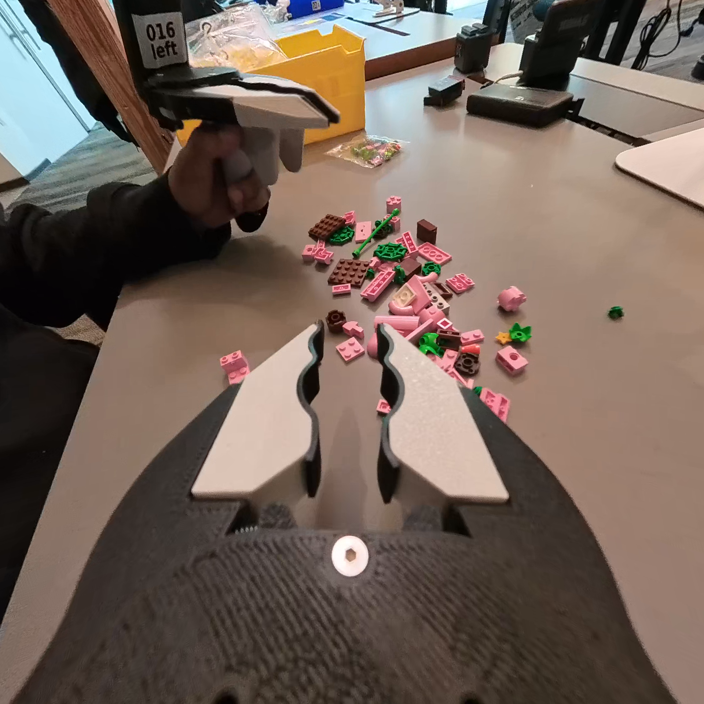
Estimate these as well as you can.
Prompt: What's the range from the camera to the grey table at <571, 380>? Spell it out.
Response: seven inches

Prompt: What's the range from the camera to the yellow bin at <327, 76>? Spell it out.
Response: sixteen inches

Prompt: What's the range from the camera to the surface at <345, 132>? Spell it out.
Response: nineteen inches

